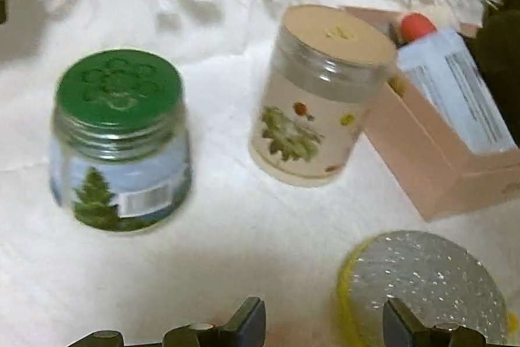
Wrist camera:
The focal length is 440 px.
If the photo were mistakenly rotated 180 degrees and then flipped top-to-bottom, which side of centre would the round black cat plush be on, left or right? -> left
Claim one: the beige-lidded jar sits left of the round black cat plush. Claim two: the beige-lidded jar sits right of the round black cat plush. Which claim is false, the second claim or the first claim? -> the second claim
